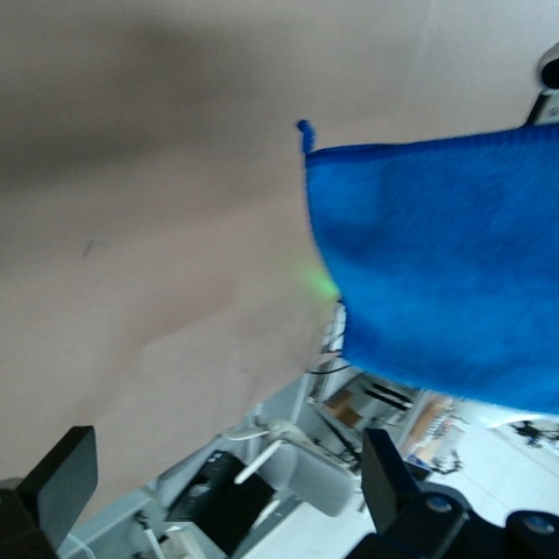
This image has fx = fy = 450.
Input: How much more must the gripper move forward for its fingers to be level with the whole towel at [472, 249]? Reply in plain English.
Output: 71 mm more.
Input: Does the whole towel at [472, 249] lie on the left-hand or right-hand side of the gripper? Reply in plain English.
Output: Right, that's it.
